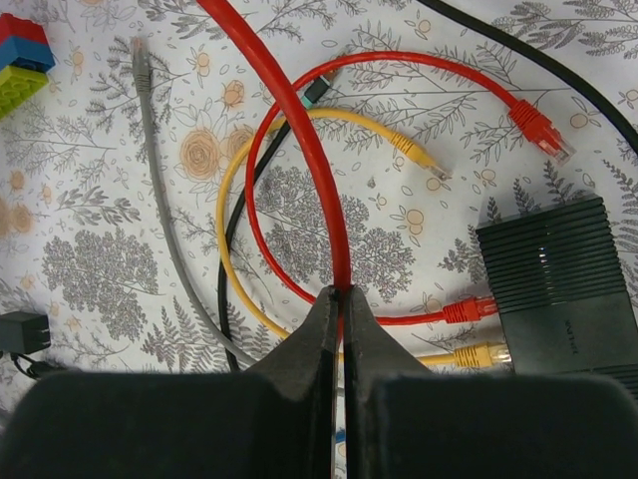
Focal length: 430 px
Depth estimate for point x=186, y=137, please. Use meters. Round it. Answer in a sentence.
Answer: The image puts point x=186, y=137 at a depth of 0.35 metres.
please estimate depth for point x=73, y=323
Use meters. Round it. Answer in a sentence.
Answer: From the viewpoint of this photo, point x=73, y=323 is 0.44 metres away.
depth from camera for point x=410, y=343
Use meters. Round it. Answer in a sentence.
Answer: Relative to the camera, point x=410, y=343 sits at a depth of 0.29 metres.
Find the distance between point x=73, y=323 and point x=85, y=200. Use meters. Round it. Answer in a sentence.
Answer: The straight-line distance between point x=73, y=323 and point x=85, y=200 is 0.13 metres.
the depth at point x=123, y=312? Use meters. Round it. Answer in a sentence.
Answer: From the lens, point x=123, y=312 is about 0.41 metres away.
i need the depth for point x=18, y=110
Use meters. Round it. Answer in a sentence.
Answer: The camera's distance to point x=18, y=110 comes out to 0.44 metres.
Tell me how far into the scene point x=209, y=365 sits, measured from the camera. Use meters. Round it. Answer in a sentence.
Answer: Point x=209, y=365 appears at a camera distance of 0.37 metres.
